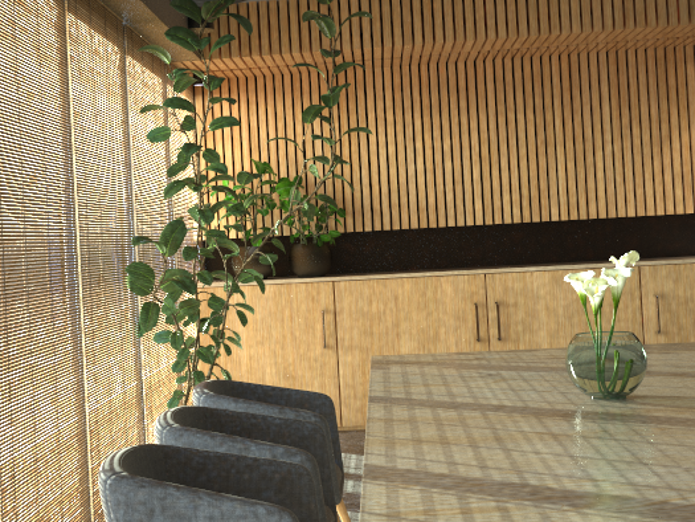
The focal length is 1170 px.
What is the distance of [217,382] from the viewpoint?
5631mm

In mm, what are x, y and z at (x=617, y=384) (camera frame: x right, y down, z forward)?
(981, 450, 4421)

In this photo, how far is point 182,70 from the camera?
697 centimetres

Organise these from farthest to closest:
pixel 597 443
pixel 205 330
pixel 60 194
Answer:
pixel 205 330 > pixel 60 194 > pixel 597 443

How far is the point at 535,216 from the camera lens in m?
10.3

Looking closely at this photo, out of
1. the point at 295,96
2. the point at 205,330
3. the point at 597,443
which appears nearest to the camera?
the point at 597,443

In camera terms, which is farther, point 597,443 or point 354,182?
point 354,182

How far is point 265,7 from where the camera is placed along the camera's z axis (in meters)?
9.20

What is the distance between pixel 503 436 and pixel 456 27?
5883mm

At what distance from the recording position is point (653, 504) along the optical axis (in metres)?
2.80

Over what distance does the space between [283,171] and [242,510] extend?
7186mm

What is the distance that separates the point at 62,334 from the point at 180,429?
1.64 metres

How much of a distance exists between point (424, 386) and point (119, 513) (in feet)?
6.54

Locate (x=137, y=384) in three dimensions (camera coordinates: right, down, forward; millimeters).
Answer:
(-1342, 789, 7425)

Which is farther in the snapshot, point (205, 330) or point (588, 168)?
point (588, 168)

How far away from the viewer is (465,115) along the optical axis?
33.8ft

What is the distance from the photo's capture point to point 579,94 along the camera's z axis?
405 inches

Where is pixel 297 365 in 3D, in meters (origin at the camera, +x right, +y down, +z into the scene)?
(-0.42, 0.86, 9.78)

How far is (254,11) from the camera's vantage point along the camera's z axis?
9.20 m

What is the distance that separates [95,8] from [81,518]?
292cm

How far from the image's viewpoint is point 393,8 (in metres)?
9.18

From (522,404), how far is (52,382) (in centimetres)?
229
